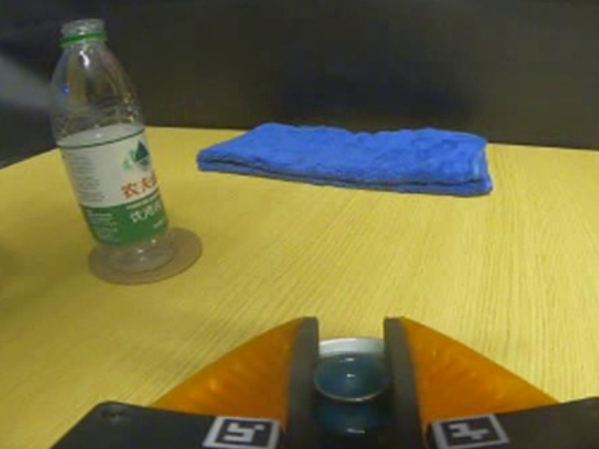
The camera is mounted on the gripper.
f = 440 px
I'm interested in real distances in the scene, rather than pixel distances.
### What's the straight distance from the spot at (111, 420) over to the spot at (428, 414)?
69 mm.

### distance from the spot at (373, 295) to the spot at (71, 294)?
220 mm.

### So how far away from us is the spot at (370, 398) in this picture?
107 mm.

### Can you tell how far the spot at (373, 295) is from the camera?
274 mm.

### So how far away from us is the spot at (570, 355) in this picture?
196 mm.

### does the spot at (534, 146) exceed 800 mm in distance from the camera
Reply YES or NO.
NO.

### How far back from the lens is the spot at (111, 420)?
77 mm.

